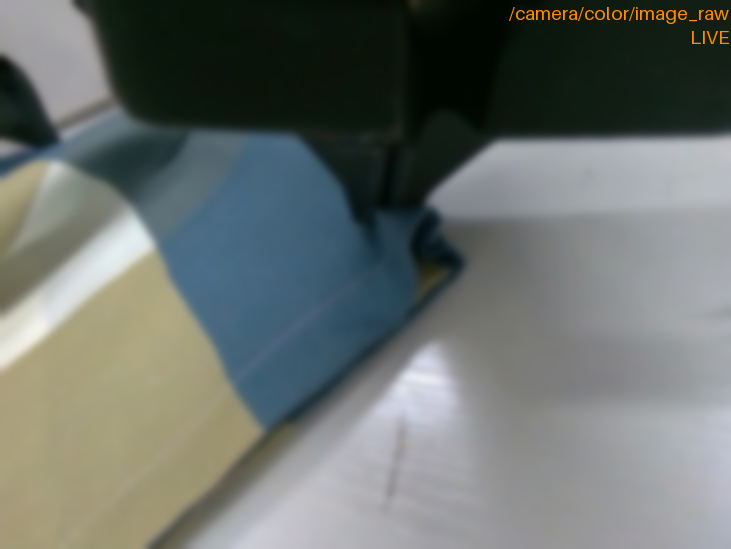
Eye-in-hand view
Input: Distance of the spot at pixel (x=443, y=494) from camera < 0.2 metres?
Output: Yes.
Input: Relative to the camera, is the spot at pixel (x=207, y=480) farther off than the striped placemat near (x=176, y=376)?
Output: No.
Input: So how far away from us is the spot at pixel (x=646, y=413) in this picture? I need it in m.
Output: 0.077 metres.
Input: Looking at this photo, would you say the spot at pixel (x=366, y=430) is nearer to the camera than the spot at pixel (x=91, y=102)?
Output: Yes.
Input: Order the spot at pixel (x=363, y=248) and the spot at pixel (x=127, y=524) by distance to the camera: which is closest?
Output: The spot at pixel (x=127, y=524).
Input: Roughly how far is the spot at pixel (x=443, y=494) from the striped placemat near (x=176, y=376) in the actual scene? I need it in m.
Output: 0.089 metres.
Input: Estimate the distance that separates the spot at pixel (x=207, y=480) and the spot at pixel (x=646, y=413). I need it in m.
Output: 0.093 metres.
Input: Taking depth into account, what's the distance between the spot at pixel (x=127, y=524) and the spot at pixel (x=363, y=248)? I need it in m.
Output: 0.092 metres.
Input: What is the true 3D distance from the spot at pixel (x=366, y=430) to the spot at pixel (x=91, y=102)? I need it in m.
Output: 0.847 metres.
